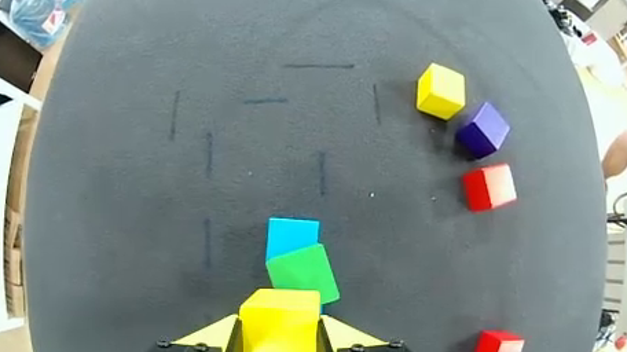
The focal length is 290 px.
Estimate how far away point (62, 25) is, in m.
1.03
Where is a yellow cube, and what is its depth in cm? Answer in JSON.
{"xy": [440, 99], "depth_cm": 18.0}
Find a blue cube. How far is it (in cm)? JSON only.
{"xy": [288, 234], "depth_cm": 17.4}
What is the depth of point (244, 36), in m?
0.22
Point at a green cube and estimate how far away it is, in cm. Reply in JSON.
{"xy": [303, 268], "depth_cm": 14.1}
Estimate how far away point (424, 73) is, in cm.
20.9
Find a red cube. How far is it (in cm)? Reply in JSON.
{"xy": [490, 186], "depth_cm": 16.7}
